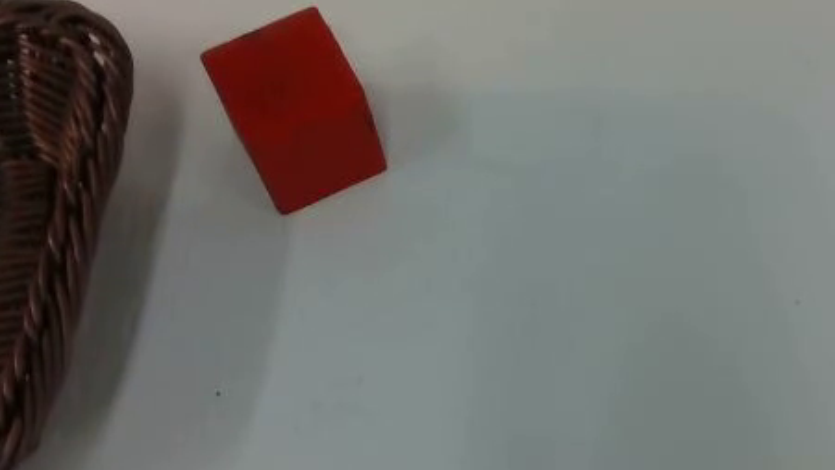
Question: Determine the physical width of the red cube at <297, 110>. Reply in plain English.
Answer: I'd put it at 0.049 metres.

